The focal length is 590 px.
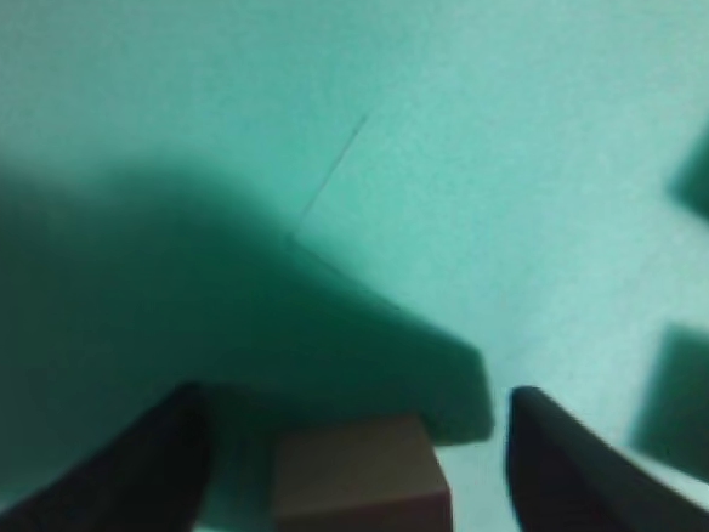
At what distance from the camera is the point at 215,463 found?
9.1 cm

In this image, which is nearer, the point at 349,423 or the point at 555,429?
the point at 555,429

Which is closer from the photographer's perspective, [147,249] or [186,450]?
[186,450]

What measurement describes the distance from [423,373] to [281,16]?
3.06 inches

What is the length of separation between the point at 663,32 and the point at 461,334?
7.4 cm

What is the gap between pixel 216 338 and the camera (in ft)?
0.40

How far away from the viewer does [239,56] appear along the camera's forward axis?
0.11 meters

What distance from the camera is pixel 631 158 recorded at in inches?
4.85

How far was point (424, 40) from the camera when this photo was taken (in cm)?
11.5

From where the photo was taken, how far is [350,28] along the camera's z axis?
4.47 inches

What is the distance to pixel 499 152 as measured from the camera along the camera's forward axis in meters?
0.12

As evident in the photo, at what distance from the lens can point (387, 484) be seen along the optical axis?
0.10 m

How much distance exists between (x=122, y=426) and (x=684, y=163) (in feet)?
0.42

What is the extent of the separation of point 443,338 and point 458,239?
2.1 cm

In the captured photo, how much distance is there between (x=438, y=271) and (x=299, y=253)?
30mm

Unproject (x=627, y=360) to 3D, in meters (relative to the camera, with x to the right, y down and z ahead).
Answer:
(0.060, 0.021, 0.133)

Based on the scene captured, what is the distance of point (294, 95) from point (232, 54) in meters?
0.01

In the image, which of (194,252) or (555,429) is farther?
(194,252)

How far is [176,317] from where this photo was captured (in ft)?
0.40

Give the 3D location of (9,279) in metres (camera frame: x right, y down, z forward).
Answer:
(-0.067, 0.003, 0.117)

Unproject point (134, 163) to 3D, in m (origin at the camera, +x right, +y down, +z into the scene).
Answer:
(-0.042, -0.020, 0.115)
